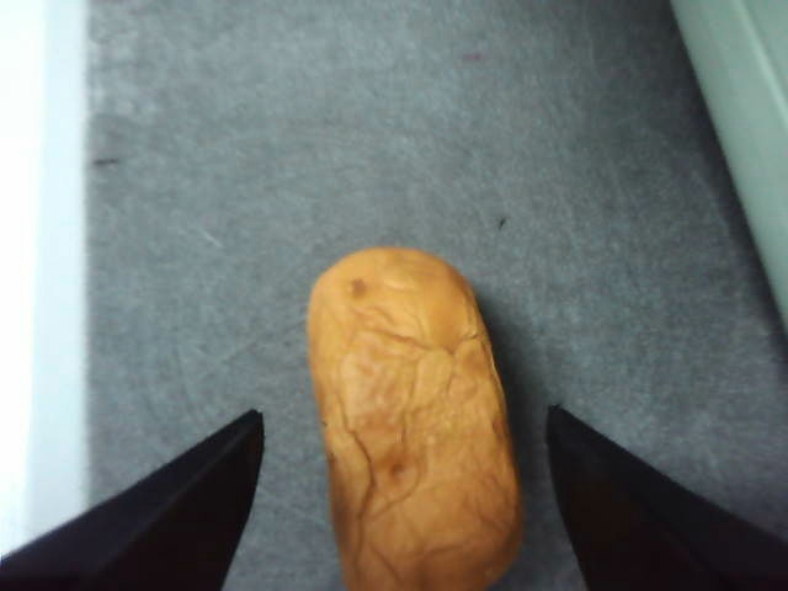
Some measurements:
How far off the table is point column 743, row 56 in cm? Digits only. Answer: 4.8
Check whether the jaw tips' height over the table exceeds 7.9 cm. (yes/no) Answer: no
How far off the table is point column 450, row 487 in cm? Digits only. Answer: 4.8
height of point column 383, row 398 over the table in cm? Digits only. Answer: 4.9
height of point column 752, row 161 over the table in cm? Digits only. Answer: 3.8
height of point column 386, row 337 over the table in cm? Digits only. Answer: 4.7
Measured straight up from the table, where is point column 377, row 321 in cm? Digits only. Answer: 4.6
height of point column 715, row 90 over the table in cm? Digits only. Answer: 3.3
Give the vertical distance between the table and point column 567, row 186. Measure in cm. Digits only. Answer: 0.0
